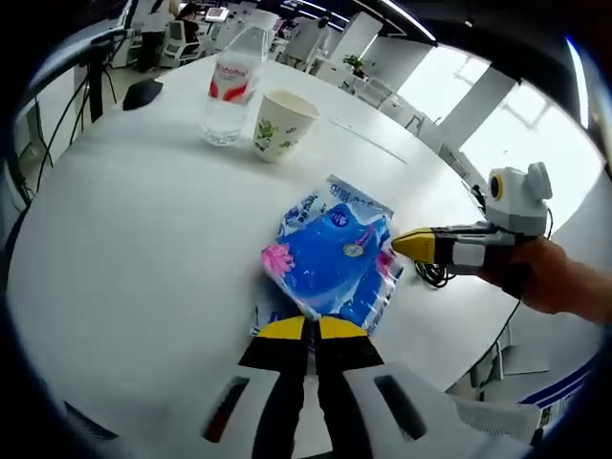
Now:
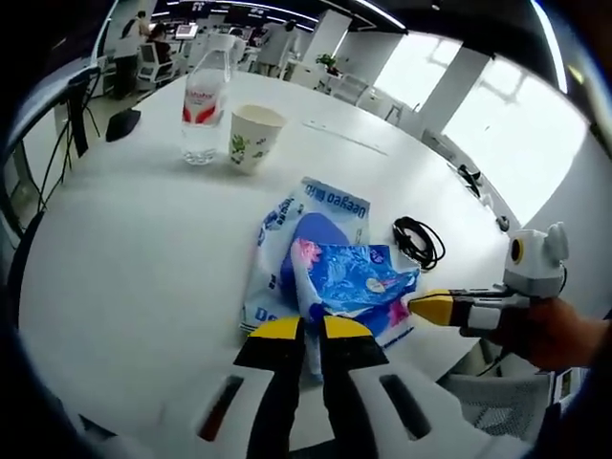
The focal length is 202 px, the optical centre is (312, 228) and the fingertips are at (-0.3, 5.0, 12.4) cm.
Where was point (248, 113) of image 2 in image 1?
[280, 98]
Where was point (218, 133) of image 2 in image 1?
[245, 115]
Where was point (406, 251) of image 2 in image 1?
[421, 266]
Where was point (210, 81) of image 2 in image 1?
[245, 59]
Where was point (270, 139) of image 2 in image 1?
[300, 129]
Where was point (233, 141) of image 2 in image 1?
[260, 125]
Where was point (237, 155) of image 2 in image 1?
[262, 141]
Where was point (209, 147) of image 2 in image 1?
[233, 129]
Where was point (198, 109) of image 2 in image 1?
[227, 86]
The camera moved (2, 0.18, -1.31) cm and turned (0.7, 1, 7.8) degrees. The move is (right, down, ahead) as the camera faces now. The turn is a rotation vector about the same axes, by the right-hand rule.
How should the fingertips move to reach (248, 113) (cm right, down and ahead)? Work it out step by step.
Same point in image 1: (280, 98)
Lens distortion: too large to triangulate
Depth by eye: about 22.9 cm
Right of the camera: about -8.6 cm
Down from the camera: about -15.4 cm
Offset = (right, down, depth) - fingertips = (-8.6, -15.4, 22.9) - (-0.3, 5.0, 12.4) = (-8.3, -20.4, 10.5) cm
Between the fingers? no
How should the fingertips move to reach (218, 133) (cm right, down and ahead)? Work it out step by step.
Same point in image 1: (245, 115)
Lens distortion: too large to triangulate
Depth by eye: about 22.2 cm
Right of the camera: about -12.2 cm
Down from the camera: about -12.4 cm
Offset = (right, down, depth) - fingertips = (-12.2, -12.4, 22.2) - (-0.3, 5.0, 12.4) = (-11.9, -17.4, 9.8) cm
Between the fingers? no
